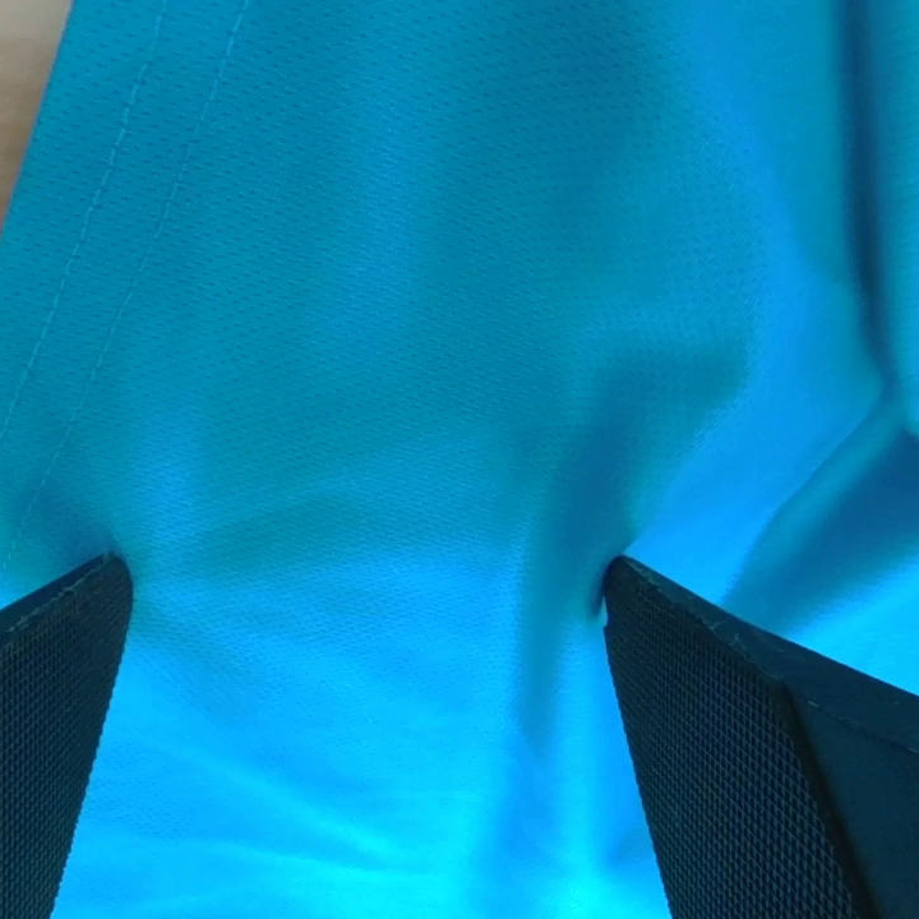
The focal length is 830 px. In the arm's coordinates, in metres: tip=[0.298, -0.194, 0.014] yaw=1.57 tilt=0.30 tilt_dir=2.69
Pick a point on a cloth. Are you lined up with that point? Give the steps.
Cloth: pixel (402, 383)
Where the gripper would land: (361, 565)
Error right in the picture ≈ 0.006 m
Error up in the picture ≈ 0.037 m
Picture right, in the arm's axes = (cos(yaw), sin(yaw)) = (cos(1.57), sin(1.57)) = (0.001, 1.000)
Picture up, in the arm's axes = (-sin(yaw), cos(yaw)) = (-1.000, 0.001)
Move = error right × picture right + error up × picture up = 0.006 × (0.001, 1.000) + 0.037 × (-1.000, 0.001) = (-0.037, 0.006) m
New position = tip + move = (0.298, -0.194) + (-0.037, 0.006) = (0.261, -0.188) m
Distance to move = √((-0.037)² + 0.006²) = 0.037 m
Lined up (within 0.02 m)? 0.037 ≥ 0.02, so no
